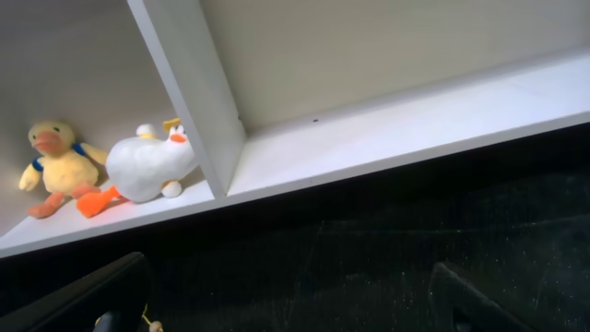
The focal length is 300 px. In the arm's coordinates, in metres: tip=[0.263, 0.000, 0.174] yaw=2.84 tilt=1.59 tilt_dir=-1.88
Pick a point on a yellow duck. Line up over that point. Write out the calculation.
Yellow duck: pixel (64, 166)
Where the gripper would land: below the image
Gap right in the image: about -0.338 m
Gap up in the image: about 0.288 m
Image right, in the arm's axes = (cos(yaw), sin(yaw)) = (cos(2.84), sin(2.84)) = (-0.955, 0.297)
Image up, in the arm's axes = (-sin(yaw), cos(yaw)) = (-0.297, -0.955)
Move = gap right * image right + gap up * image up = -0.338 * (-0.955, 0.297) + 0.288 * (-0.297, -0.955) = (0.237, -0.375) m
Goal = tip + move = (0.263, 0.000) + (0.237, -0.375) = (0.500, -0.375) m
Distance to move = sqrt(0.237^2 + (-0.375)^2) = 0.444 m
Lined up to begin with (within 0.02 m)? 0.444 >= 0.02, so no
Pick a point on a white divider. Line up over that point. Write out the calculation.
White divider: pixel (171, 18)
Where the gripper would land: below the image
Gap right in the image: about -0.099 m
Gap up in the image: about 0.250 m
Image right, in the arm's axes = (cos(yaw), sin(yaw)) = (cos(2.84), sin(2.84)) = (-0.955, 0.297)
Image up, in the arm's axes = (-sin(yaw), cos(yaw)) = (-0.297, -0.955)
Move = gap right * image right + gap up * image up = -0.099 * (-0.955, 0.297) + 0.250 * (-0.297, -0.955) = (0.020, -0.268) m
Goal = tip + move = (0.263, 0.000) + (0.020, -0.268) = (0.283, -0.268) m
Distance to move = sqrt(0.020^2 + (-0.268)^2) = 0.269 m
Lined up to begin with (within 0.02 m)? 0.269 >= 0.02, so no
